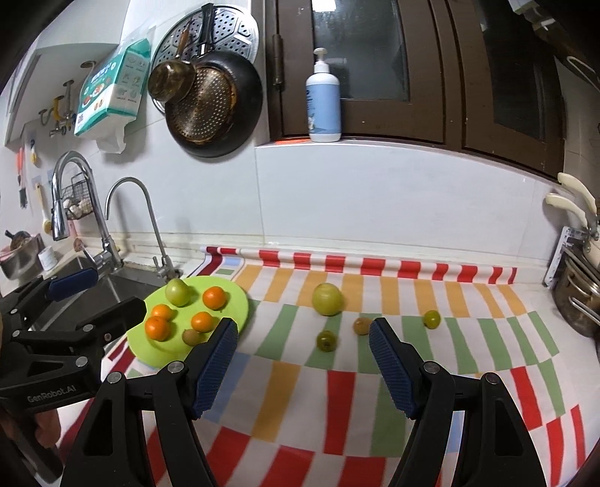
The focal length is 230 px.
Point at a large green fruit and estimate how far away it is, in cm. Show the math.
Pixel: (328, 298)
Opposite edges: (327, 283), (327, 315)
Apparent size = 315 − 283 = 32 px
Actual size ≈ 5.1 cm
Depth = focal length × actual size / apparent size = 230 × 5.1 / 32 = 36.7 cm
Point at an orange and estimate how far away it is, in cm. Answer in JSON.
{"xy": [213, 298], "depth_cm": 34.9}
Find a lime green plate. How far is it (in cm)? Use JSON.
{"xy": [155, 354], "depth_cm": 26.4}
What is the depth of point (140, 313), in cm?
11.9
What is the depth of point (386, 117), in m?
0.37
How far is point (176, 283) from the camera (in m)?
0.36
